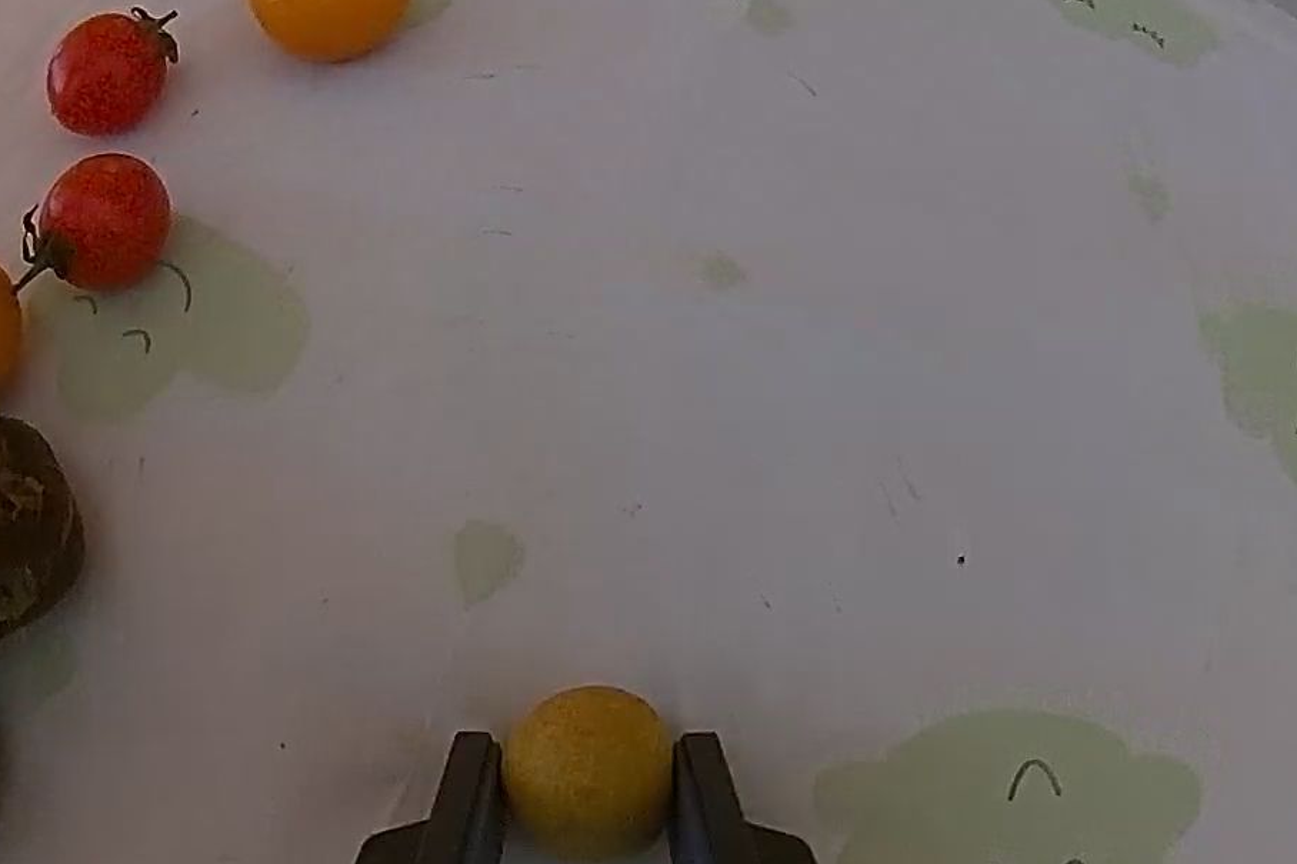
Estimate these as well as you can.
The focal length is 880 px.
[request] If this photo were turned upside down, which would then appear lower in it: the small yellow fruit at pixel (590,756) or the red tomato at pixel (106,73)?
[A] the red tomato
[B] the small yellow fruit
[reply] [A]
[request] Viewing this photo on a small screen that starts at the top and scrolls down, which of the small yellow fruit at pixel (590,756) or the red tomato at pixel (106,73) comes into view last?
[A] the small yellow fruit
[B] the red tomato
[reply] [A]
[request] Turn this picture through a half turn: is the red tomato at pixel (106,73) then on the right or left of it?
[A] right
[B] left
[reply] [A]
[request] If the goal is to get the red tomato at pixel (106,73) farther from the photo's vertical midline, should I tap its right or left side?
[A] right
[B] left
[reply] [A]
